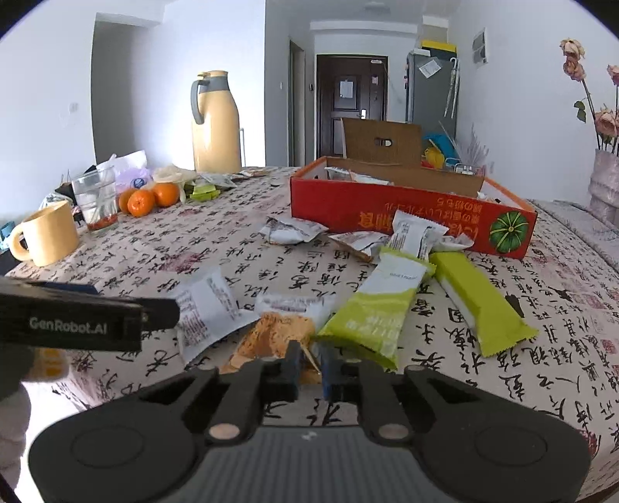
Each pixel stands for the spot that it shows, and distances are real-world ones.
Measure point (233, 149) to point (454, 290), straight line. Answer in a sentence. Taking depth into account, point (233, 149) and point (454, 290) are 27.5 in apart.
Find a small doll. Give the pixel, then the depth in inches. I don't see a small doll.
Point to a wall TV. I don't see any wall TV in this image.
